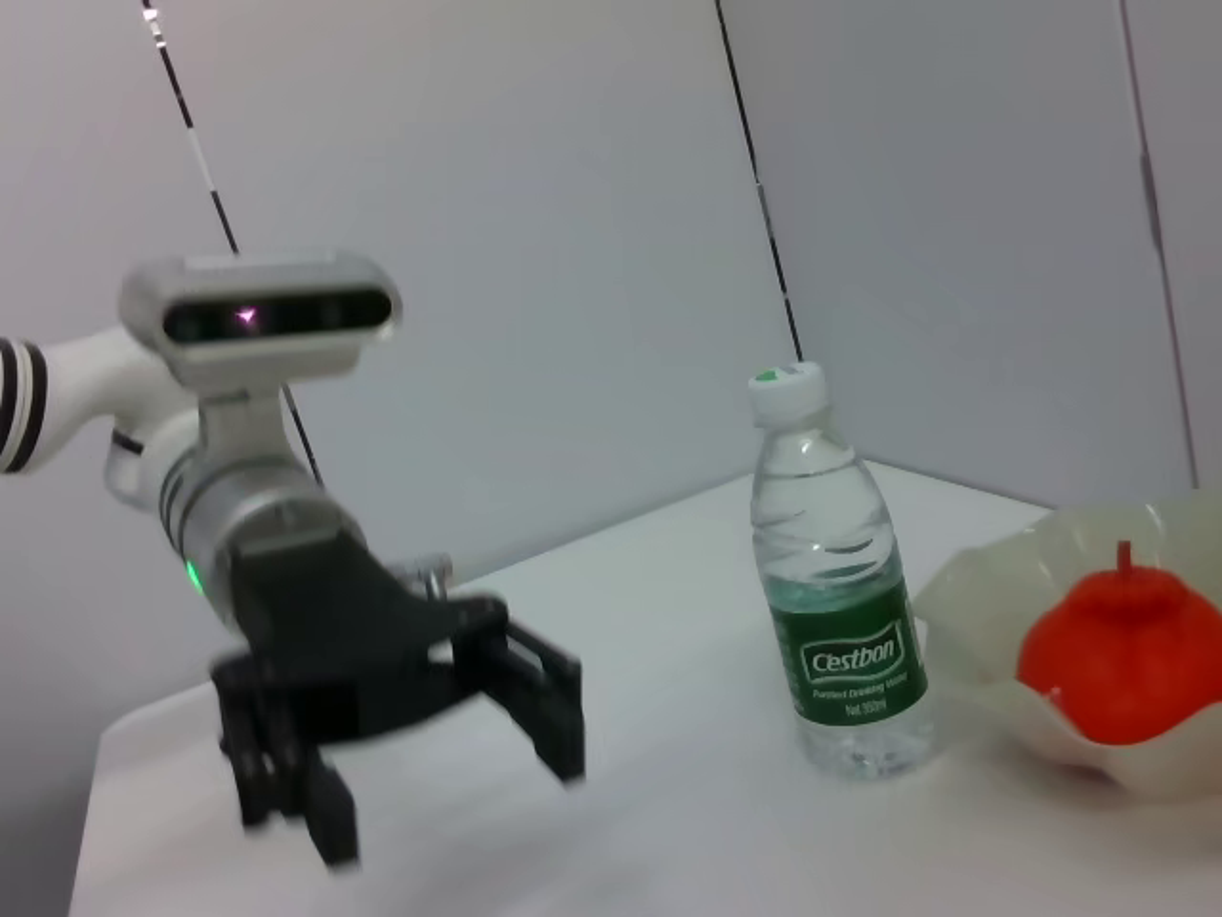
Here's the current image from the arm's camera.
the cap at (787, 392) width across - 31 millimeters
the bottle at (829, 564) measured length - 186 millimeters
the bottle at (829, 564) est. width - 58 millimeters
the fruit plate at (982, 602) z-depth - 546 millimeters
